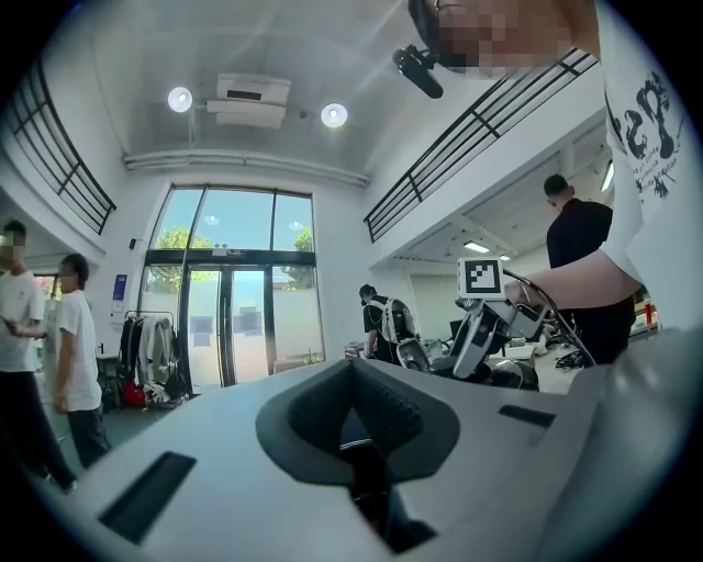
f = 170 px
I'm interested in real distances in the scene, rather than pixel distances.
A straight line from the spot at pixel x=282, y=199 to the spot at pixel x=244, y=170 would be 1.4 m long.
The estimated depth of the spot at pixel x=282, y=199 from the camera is 4.4 m.
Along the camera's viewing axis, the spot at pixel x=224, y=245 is 3.3 m out.
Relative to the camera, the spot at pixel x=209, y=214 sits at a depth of 3.3 m.
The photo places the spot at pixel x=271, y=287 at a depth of 3.5 m.
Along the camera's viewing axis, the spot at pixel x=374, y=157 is 4.6 m out.
